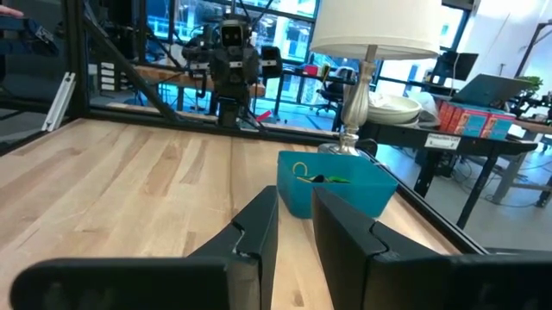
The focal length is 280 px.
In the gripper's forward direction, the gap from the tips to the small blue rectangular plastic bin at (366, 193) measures 11.7 inches.
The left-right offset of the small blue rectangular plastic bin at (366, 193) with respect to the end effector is 5.3 inches to the right.
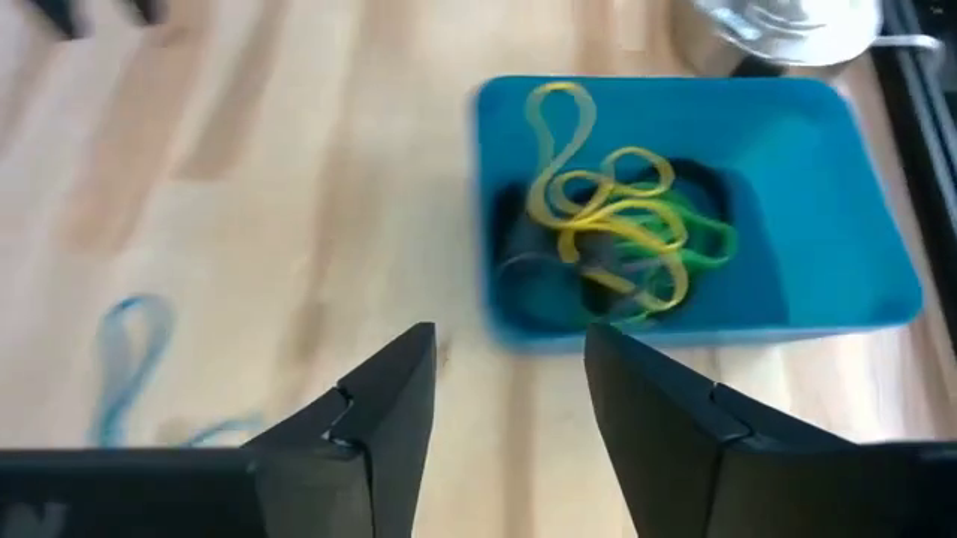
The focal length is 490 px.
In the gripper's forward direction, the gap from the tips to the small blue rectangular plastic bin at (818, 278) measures 5.3 inches.
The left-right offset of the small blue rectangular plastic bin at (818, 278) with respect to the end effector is 6.5 inches to the right.
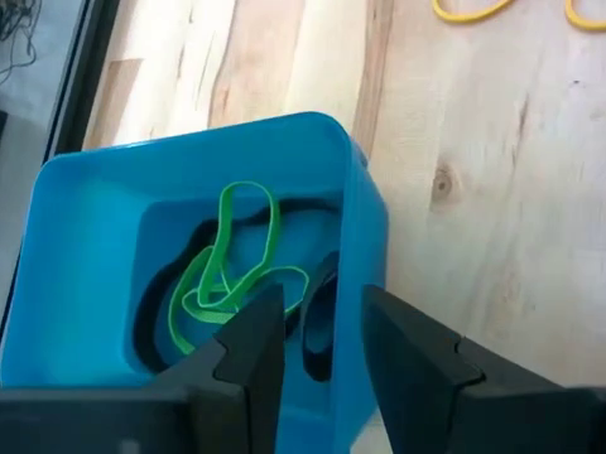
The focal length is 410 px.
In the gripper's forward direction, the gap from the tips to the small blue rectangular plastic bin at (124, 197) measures 5.9 inches.
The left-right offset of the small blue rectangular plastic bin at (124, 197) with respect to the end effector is 4.4 inches to the left.
